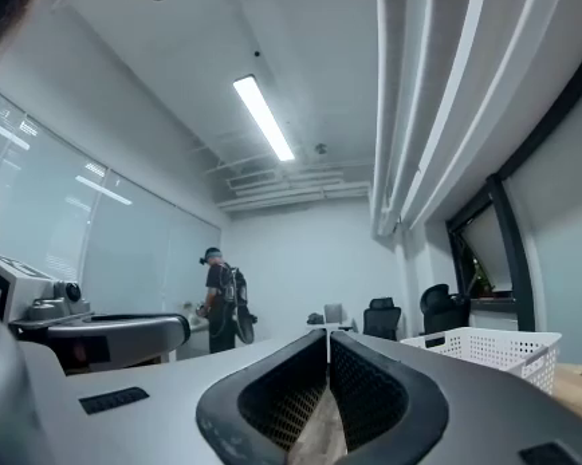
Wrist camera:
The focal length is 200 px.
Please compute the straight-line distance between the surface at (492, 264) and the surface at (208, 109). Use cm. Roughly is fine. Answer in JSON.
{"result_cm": 373}
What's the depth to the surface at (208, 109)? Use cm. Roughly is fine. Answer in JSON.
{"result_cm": 246}
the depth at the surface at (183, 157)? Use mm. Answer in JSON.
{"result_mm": 3040}
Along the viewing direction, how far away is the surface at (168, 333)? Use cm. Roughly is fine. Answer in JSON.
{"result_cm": 14}
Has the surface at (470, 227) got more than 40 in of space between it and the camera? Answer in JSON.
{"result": true}
